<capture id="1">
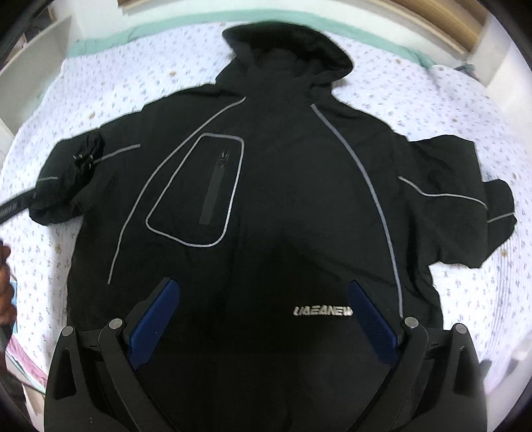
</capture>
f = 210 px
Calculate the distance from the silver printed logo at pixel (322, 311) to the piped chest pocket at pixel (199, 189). 8.1 inches.
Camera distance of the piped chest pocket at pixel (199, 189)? 9.9 inches.
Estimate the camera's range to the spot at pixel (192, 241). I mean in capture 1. 8.9 inches.
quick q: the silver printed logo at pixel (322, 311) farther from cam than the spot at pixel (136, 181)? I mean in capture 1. No.
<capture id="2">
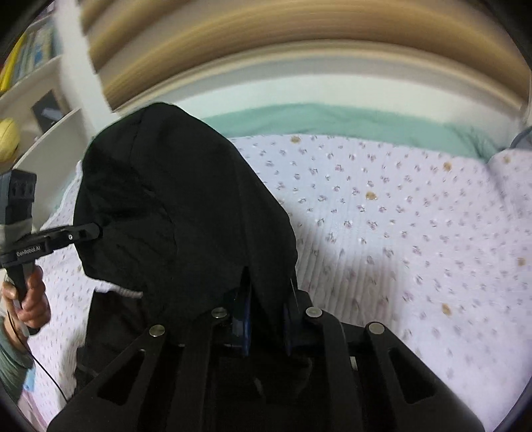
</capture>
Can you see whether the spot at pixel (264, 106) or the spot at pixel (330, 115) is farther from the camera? The spot at pixel (264, 106).
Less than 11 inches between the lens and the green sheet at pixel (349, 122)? No.
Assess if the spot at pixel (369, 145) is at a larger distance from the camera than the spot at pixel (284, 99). No.
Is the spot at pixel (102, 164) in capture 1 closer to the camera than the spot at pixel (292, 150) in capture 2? Yes.
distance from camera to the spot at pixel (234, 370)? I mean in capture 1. 6.6 inches.
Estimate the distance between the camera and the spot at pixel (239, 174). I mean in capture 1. 10.2 inches.
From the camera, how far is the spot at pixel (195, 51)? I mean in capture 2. 14.4 inches.
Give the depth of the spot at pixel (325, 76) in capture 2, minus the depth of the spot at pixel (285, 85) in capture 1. 2.7 inches.
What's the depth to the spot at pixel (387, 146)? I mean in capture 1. 11.1 inches.
